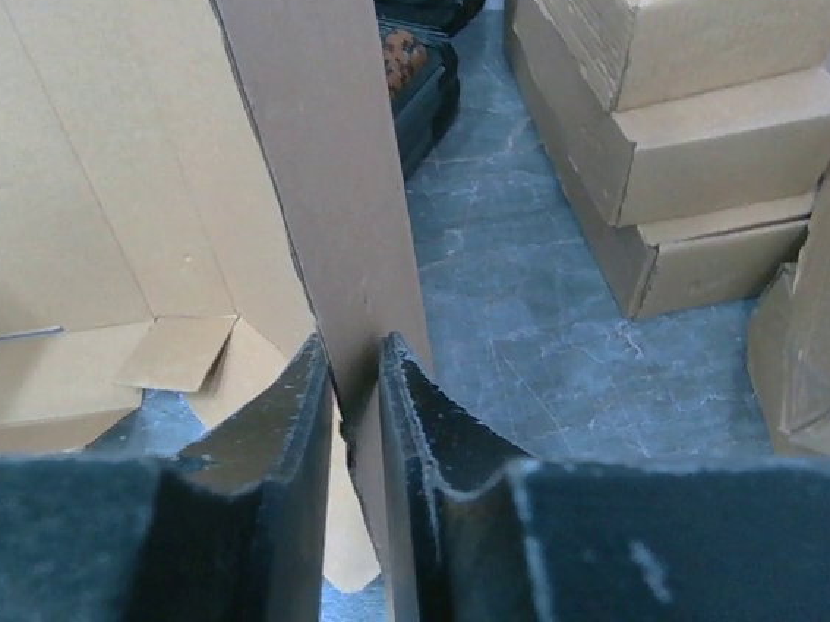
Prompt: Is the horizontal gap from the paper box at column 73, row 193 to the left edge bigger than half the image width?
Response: no

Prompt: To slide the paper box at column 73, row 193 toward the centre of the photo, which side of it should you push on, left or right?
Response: left

